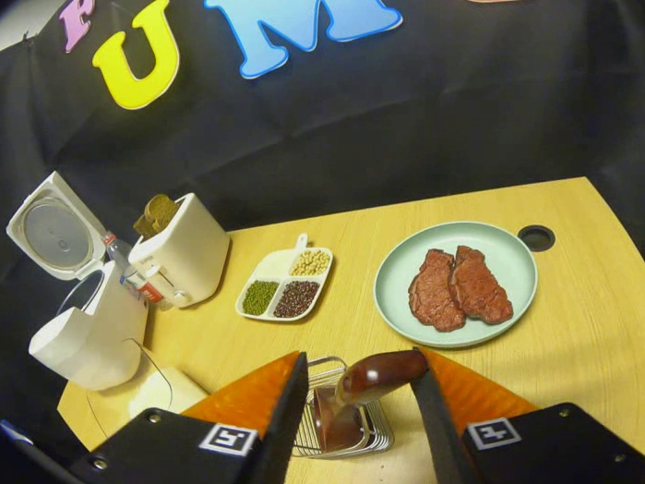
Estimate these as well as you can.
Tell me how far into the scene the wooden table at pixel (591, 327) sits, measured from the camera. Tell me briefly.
Measured from the camera, the wooden table at pixel (591, 327) is 0.202 meters away.
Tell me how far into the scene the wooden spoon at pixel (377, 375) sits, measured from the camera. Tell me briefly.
Measured from the camera, the wooden spoon at pixel (377, 375) is 0.112 meters away.
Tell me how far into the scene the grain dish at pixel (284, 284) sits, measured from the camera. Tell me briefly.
Measured from the camera, the grain dish at pixel (284, 284) is 0.469 meters away.
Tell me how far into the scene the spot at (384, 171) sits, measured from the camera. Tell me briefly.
Measured from the camera, the spot at (384, 171) is 0.589 meters away.
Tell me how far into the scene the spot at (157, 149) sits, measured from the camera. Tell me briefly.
Measured from the camera, the spot at (157, 149) is 0.689 meters away.
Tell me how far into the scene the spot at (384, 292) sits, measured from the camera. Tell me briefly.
Measured from the camera, the spot at (384, 292) is 0.366 meters away.
